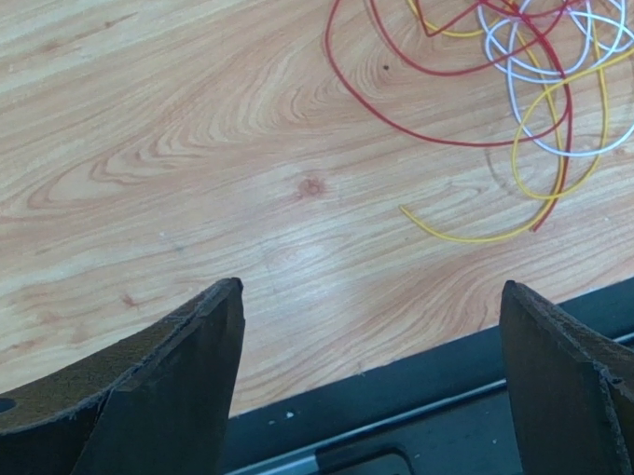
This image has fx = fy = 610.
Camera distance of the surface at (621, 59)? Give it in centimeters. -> 34 centimetres
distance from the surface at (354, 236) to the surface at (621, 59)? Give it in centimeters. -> 19 centimetres
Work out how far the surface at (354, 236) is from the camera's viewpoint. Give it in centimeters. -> 37 centimetres
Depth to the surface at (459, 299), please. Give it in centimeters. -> 36 centimetres
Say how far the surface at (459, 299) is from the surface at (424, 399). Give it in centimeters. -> 7 centimetres
